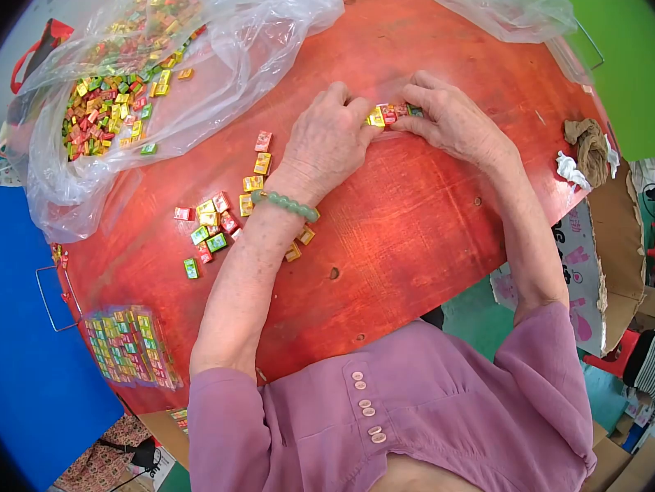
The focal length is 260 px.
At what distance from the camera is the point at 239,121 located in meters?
0.29

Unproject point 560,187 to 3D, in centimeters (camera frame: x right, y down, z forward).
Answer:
(36.2, -9.0, 26.5)

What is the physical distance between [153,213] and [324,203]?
25.4 cm

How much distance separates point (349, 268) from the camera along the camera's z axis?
0.975 ft

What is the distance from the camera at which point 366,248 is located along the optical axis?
0.29 metres

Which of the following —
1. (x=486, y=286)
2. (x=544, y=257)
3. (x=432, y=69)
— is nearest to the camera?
(x=544, y=257)

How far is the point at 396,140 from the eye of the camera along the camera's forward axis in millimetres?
281

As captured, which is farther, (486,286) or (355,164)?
(486,286)

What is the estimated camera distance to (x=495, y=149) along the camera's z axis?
0.634ft

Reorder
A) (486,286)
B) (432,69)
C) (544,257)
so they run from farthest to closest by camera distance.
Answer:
(486,286)
(432,69)
(544,257)

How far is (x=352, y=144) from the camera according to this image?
220 millimetres

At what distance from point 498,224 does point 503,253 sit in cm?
4.0

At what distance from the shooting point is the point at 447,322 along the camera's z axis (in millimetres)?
1015

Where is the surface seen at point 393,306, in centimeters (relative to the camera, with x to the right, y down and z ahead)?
(8.0, 7.4, 29.9)

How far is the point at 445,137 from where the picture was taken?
21.6cm

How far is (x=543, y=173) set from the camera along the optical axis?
26.7 centimetres

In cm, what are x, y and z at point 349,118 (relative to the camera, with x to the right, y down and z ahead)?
(1.9, -11.4, 20.8)

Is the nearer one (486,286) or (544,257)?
(544,257)

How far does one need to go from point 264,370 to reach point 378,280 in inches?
7.80

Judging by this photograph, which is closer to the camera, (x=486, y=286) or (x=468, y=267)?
(x=468, y=267)

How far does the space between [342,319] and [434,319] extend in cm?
29.6

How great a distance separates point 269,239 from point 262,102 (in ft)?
0.65

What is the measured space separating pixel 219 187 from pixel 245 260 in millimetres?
134
